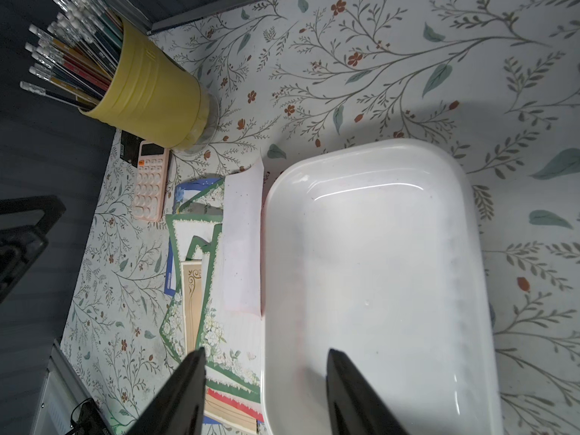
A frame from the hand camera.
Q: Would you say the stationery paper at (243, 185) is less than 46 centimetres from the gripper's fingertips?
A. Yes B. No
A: A
